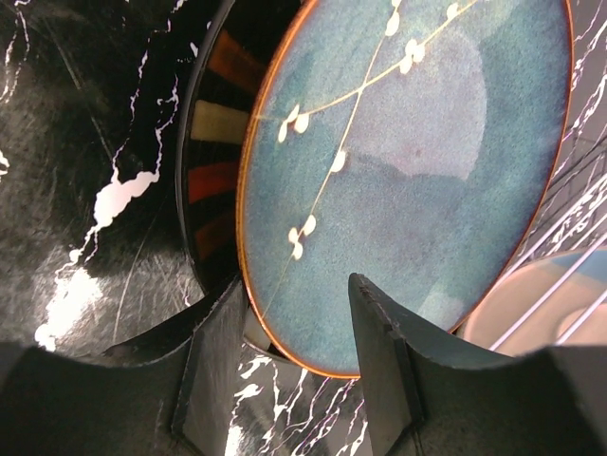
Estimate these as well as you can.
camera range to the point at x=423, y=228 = 21.2 cm
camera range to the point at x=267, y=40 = 12.1 cm
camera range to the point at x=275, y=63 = 10.7 cm
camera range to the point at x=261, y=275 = 14.5 cm
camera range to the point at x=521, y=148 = 21.4 cm
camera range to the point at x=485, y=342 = 26.6 cm
